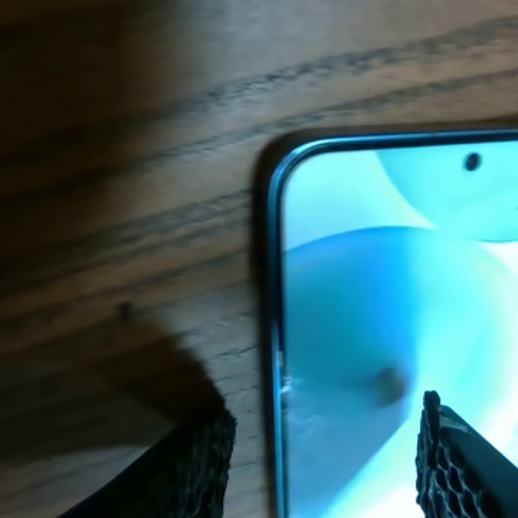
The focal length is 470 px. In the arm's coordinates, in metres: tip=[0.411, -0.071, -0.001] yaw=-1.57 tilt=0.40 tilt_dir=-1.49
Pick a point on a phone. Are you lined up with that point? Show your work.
Phone: at (443, 274)
Where the gripper would land: (317, 412)
Error right in the image ≈ 0.028 m
Error up in the image ≈ 0.028 m
Image right, in the arm's axes = (cos(yaw), sin(yaw)) = (cos(-1.57), sin(-1.57)) = (0.001, -1.000)
Image up, in the arm's axes = (-sin(yaw), cos(yaw)) = (1.000, 0.001)
Move = error right * image right + error up * image up = 0.028 * (0.001, -1.000) + 0.028 * (1.000, 0.001) = (0.028, -0.028) m
Goal = tip + move = (0.411, -0.071) + (0.028, -0.028) = (0.439, -0.099) m
Length of the move = sqrt(0.028^2 + (-0.028)^2) = 0.040 m
Lined up (within 0.02 m)? 0.040 >= 0.02, so no
